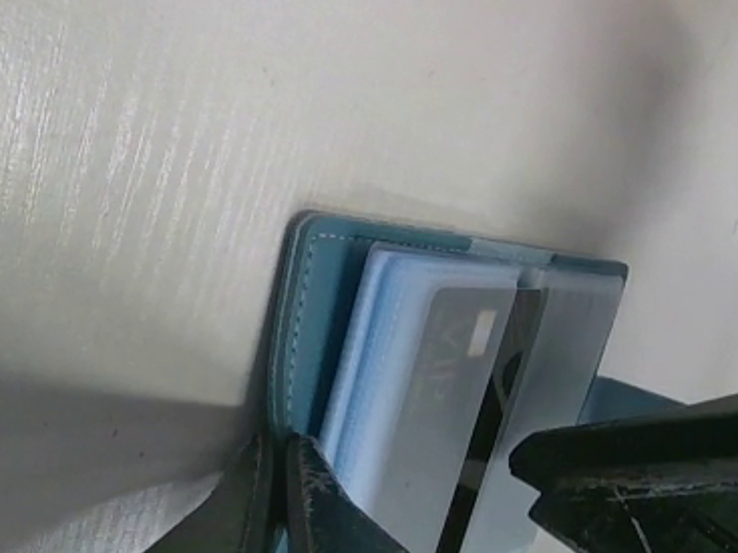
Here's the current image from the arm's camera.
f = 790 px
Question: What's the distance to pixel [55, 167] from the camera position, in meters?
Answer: That's 0.097 metres.

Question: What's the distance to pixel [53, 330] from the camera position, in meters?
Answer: That's 0.103 metres.

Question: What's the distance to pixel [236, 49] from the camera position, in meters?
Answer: That's 0.116 metres.

